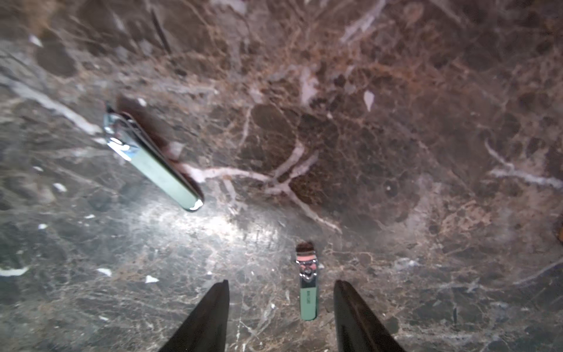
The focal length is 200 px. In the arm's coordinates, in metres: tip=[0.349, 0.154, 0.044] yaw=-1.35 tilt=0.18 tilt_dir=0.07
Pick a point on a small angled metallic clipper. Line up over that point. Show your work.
Small angled metallic clipper: at (127, 140)
Where the gripper would land: (278, 251)
Error right in the image: about -0.071 m
Error up in the image: about 0.066 m
Image right, in the arm's axes = (cos(yaw), sin(yaw)) = (cos(-1.35), sin(-1.35)) = (0.219, -0.976)
Image up, in the arm's axes = (-sin(yaw), cos(yaw)) = (0.976, 0.219)
Move = error right * image right + error up * image up = -0.071 * (0.219, -0.976) + 0.066 * (0.976, 0.219) = (0.049, 0.084) m
Goal = tip + move = (0.349, 0.154) + (0.049, 0.084) = (0.398, 0.238) m
Distance to move = sqrt(0.049^2 + 0.084^2) = 0.097 m
Lined up already (within 0.02 m)? 0.097 >= 0.02, so no
